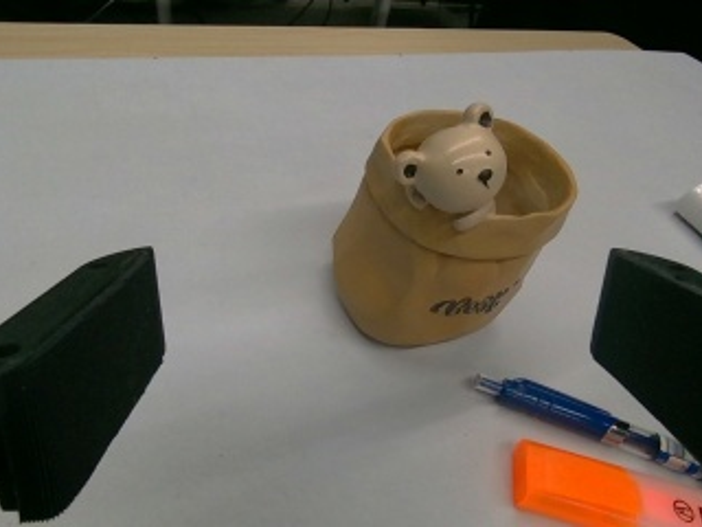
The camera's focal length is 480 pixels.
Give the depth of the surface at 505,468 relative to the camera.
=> 18.3 cm.
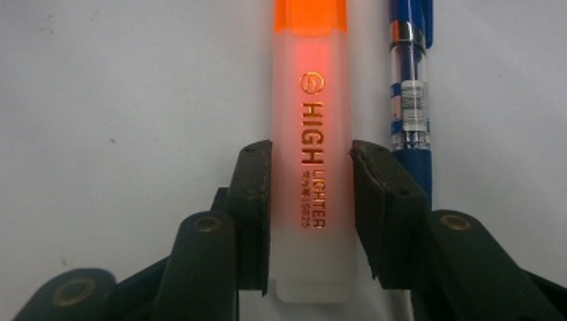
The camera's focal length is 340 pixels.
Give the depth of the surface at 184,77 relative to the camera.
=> 11.6 cm.
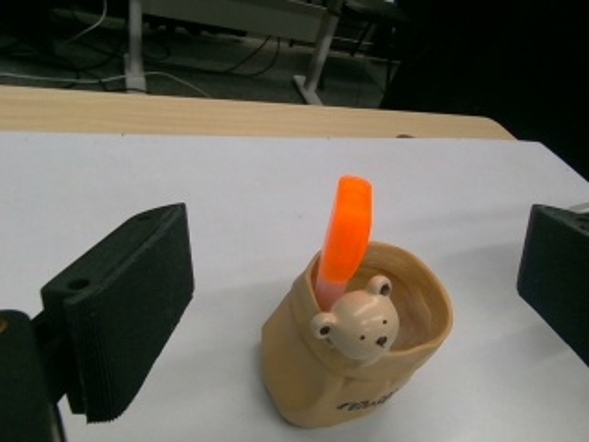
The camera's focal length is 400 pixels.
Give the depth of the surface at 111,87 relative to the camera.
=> 149.8 cm.
